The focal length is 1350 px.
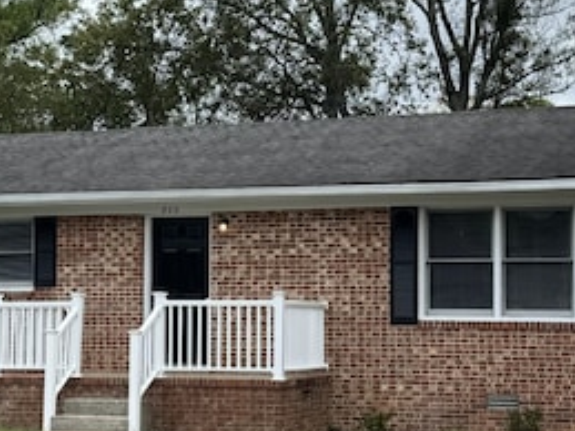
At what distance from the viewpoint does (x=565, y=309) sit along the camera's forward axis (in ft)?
46.7

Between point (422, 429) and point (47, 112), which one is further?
point (47, 112)

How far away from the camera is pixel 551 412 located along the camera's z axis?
14.2 metres

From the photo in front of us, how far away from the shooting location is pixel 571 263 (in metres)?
14.2

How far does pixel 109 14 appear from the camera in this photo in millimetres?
36162

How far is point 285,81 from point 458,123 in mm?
18003

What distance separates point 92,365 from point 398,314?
3.77 metres

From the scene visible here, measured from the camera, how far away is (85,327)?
16.1 m

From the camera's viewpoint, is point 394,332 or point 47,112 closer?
point 394,332

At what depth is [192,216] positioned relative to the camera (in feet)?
52.2

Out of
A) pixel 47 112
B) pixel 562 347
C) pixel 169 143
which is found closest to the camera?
pixel 562 347

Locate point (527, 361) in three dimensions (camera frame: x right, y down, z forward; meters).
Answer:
(2.53, 1.54, 14.30)

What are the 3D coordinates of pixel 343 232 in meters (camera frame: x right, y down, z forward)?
(0.62, 0.19, 15.19)

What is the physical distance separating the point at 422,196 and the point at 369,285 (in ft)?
3.90

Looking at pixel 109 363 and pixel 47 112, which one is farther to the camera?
pixel 47 112

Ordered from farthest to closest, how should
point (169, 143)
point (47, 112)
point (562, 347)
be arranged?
point (47, 112)
point (169, 143)
point (562, 347)

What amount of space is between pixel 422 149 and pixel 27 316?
4.97 m

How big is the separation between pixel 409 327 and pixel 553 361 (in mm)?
1612

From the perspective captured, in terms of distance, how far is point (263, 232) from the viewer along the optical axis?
15.5 metres

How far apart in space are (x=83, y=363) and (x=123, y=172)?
2.40 m

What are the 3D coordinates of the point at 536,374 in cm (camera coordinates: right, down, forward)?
(261, 167, 1425)

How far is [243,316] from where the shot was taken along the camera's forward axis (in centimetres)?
1457

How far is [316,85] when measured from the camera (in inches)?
1380
